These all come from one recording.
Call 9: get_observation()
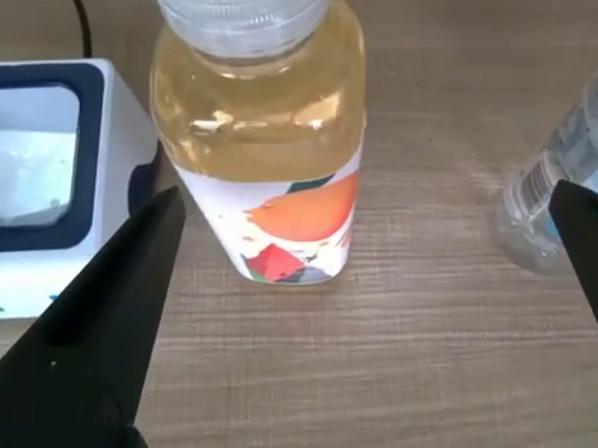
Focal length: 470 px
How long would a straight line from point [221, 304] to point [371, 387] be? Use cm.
~9.0 cm.
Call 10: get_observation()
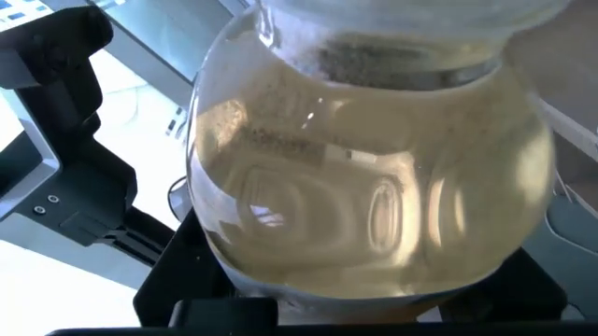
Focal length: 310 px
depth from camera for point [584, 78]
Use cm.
~53.8 cm.
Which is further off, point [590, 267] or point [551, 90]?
Point [590, 267].
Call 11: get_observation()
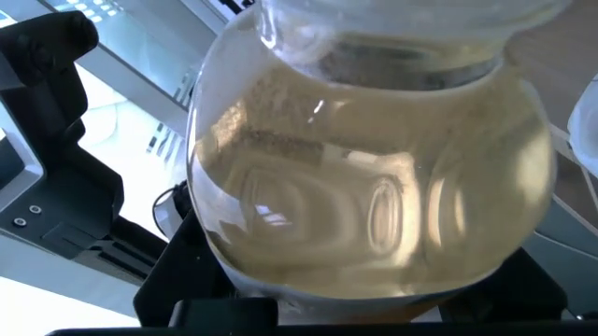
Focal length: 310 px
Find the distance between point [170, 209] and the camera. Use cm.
~50.3 cm.
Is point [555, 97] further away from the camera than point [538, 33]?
No.
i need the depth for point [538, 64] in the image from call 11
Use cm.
~61.7 cm.
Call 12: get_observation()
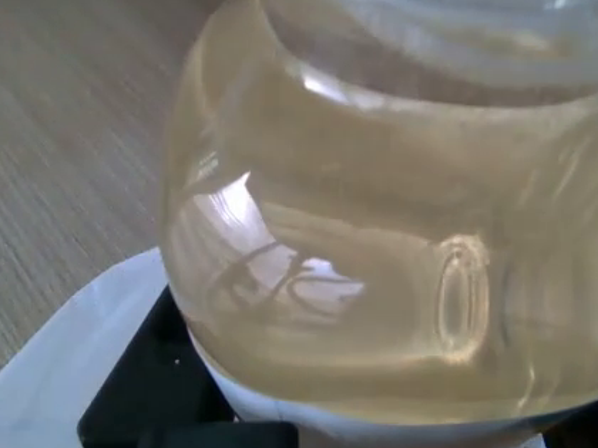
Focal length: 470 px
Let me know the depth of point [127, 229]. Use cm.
~24.4 cm.
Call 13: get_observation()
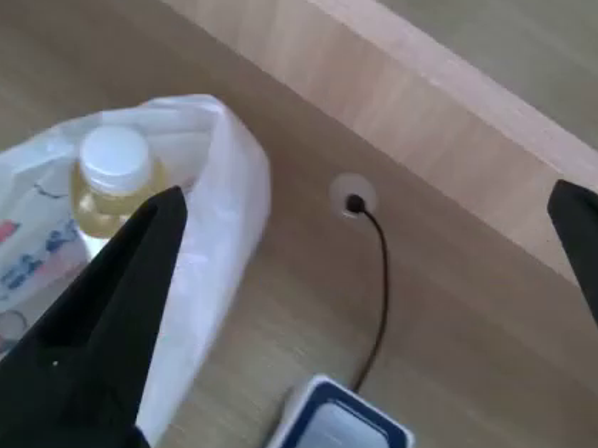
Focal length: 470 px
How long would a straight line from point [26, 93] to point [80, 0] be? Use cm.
~13.1 cm.
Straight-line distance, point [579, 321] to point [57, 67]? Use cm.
~60.8 cm.
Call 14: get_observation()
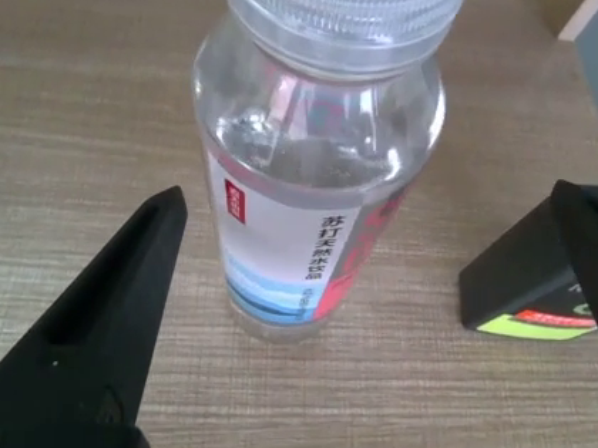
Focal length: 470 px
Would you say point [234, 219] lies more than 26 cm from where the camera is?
No.
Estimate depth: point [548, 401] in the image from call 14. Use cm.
~23.5 cm.
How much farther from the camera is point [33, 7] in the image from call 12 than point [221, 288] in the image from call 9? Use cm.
6.7 cm.
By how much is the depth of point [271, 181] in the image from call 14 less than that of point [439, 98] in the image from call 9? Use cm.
18.6 cm.
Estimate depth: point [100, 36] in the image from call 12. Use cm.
~31.2 cm.
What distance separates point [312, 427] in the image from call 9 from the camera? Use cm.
~22.7 cm.
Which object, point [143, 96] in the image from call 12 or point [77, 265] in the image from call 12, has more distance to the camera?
Point [143, 96] in the image from call 12.
